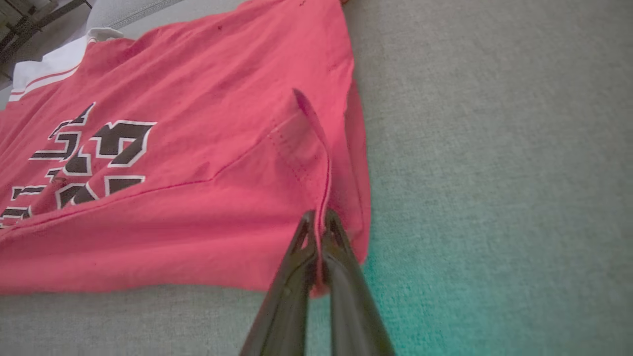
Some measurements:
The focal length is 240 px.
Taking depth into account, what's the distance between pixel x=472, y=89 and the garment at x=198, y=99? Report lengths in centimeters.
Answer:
roughly 17.5 cm
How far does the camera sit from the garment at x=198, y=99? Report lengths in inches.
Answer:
roughly 6.7 in
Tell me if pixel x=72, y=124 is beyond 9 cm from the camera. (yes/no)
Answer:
yes
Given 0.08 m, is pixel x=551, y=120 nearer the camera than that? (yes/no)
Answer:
no
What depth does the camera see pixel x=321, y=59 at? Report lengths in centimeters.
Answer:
roughly 15.5 cm
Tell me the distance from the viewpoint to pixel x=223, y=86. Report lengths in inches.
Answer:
roughly 6.7 in
